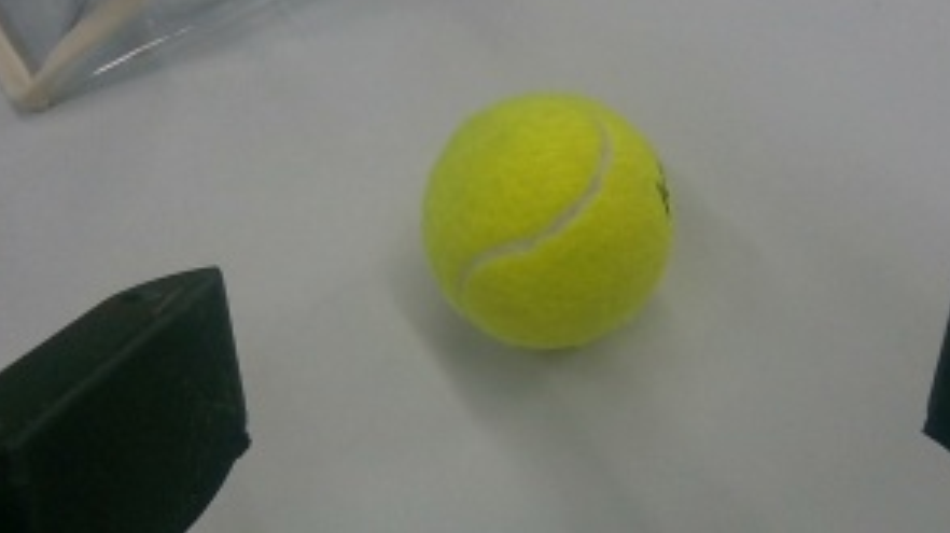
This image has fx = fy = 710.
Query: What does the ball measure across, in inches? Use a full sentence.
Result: To fit around the ball, the fingers should spread 2.5 inches.
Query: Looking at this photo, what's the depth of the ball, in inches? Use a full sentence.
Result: In camera coordinates, the ball has a depth of 6.3 inches.
